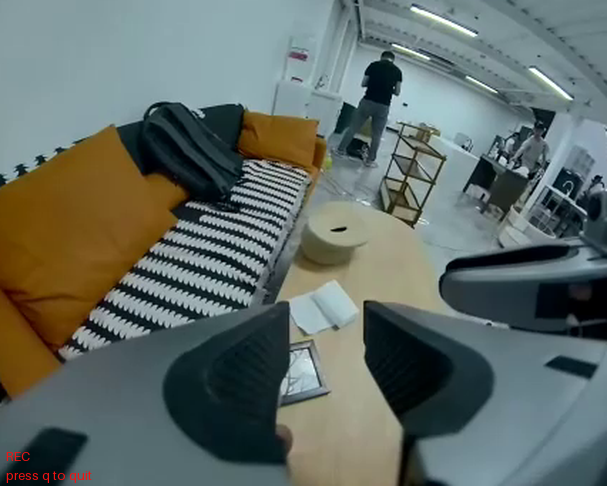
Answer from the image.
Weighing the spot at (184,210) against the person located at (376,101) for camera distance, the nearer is the spot at (184,210).
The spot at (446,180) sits 3.50 m from the camera.
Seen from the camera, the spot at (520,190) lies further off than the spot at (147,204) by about 1.65 m.
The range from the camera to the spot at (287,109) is 1.88 m.
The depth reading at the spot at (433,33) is 2.82 m.
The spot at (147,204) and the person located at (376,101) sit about 2.85 m from each other.
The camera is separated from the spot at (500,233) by 2.00 m.
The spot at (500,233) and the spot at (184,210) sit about 3.07 m from each other.
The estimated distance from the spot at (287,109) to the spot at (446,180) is 3.39 m.
